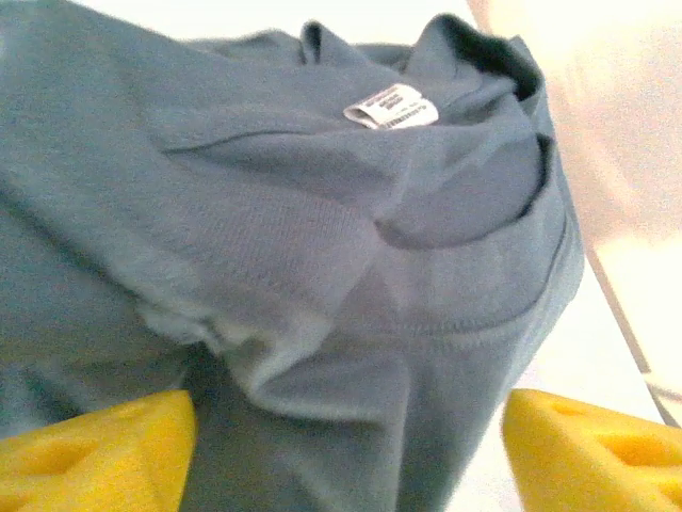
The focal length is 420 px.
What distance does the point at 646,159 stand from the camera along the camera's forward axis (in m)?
0.33

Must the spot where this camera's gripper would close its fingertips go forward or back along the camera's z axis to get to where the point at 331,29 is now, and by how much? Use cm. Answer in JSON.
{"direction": "forward", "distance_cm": 10.8}

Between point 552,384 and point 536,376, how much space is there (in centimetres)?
1.8

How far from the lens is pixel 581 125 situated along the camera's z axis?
0.35 meters

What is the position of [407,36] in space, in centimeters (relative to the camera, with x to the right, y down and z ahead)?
(3.9, -12.8, 24.4)

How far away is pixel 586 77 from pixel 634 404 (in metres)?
0.26

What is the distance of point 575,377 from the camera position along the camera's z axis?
0.27 m

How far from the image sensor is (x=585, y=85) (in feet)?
1.12

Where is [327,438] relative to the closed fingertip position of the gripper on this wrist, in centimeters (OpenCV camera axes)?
(-0.5, 0.8, 0.5)

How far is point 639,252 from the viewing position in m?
0.36

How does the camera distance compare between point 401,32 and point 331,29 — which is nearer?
point 331,29

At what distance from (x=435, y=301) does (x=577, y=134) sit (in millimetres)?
325

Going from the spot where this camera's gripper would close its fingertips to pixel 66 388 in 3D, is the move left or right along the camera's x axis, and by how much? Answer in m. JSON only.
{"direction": "left", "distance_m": 0.066}

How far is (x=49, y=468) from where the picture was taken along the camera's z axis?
0.226ft

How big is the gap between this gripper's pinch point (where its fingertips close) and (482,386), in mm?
42

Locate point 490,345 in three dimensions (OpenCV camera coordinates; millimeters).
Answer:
(42, 25, 117)

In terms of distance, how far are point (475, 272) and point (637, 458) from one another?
5.9cm

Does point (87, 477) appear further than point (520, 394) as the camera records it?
No

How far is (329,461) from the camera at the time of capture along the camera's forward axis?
9.7 centimetres

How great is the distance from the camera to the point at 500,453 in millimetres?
197

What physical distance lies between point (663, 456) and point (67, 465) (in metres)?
0.10

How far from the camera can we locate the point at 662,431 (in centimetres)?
7.0

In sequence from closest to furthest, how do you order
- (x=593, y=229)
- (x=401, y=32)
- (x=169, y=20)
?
(x=169, y=20) → (x=401, y=32) → (x=593, y=229)

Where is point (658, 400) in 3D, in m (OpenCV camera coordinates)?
(0.300, 0.138, 0.394)

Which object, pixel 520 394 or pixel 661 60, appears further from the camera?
pixel 661 60

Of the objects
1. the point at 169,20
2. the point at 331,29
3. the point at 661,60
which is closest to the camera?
the point at 169,20

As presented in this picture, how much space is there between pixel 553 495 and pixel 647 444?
1.8cm
